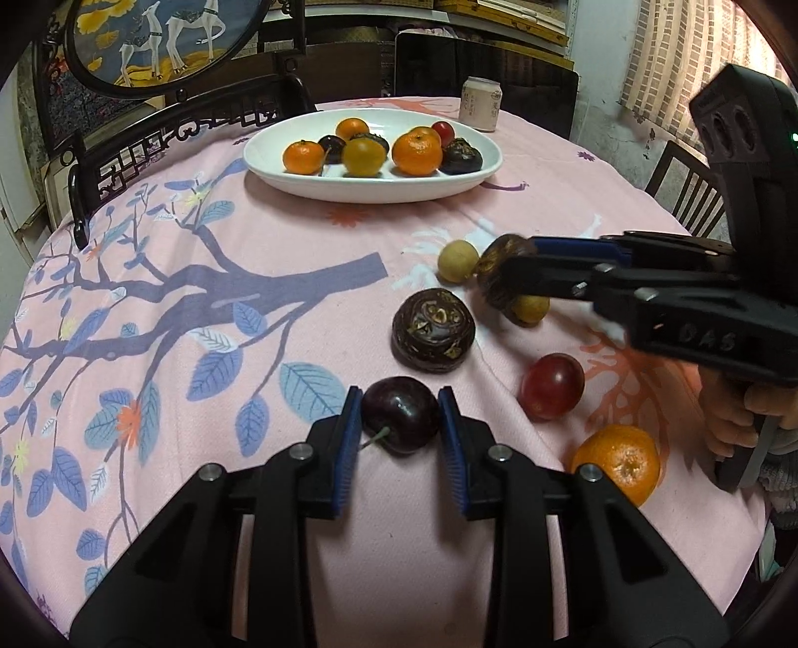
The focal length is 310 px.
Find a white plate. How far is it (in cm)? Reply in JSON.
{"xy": [372, 192], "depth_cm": 19.6}
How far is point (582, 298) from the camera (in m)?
0.103
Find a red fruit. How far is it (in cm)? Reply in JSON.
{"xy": [553, 385], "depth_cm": 11.5}
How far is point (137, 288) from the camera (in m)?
0.161
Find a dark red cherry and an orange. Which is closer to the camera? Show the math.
Dark red cherry: pixel (400, 420), depth ≈ 10.4 cm
Orange: pixel (618, 461), depth ≈ 8.3 cm
Comparison: 8.3 < 10.4
Closer: orange
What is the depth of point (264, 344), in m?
0.143
